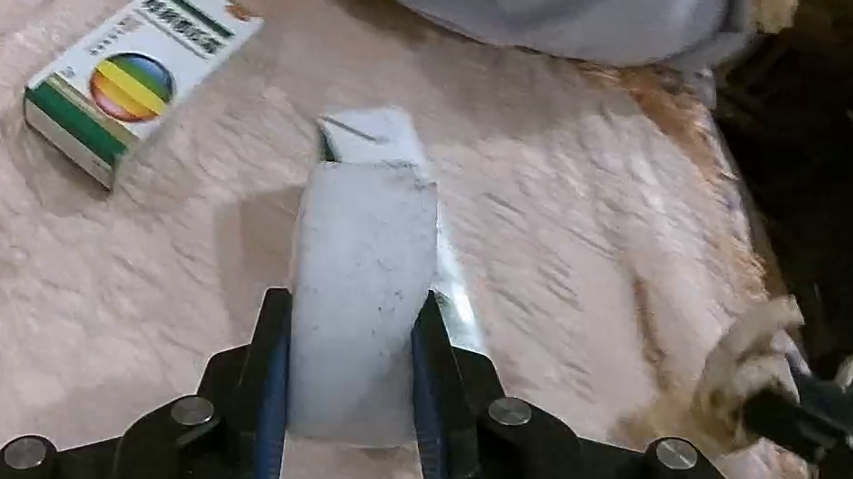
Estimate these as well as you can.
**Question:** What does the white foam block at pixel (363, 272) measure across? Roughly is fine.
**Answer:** The real width of the white foam block at pixel (363, 272) is roughly 3 centimetres.

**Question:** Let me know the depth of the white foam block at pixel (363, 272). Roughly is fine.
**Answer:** The white foam block at pixel (363, 272) sits 11 centimetres from the camera.

